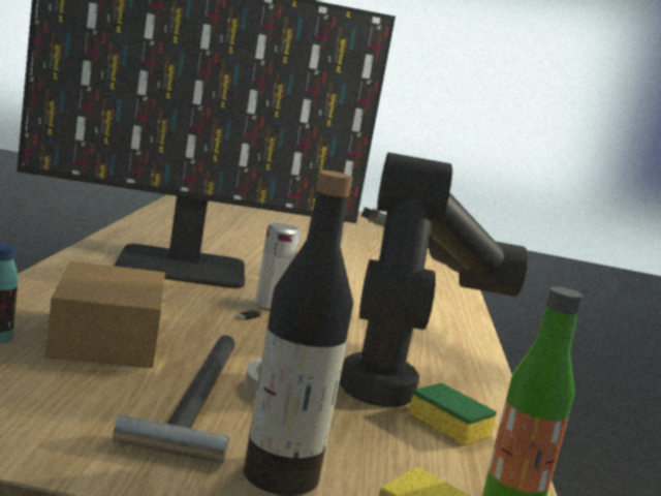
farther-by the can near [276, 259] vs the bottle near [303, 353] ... 52.2 cm
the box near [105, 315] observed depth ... 93.3 cm
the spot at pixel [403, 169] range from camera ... 97.3 cm
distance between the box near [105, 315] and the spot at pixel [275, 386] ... 30.8 cm
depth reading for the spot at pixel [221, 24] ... 129.2 cm
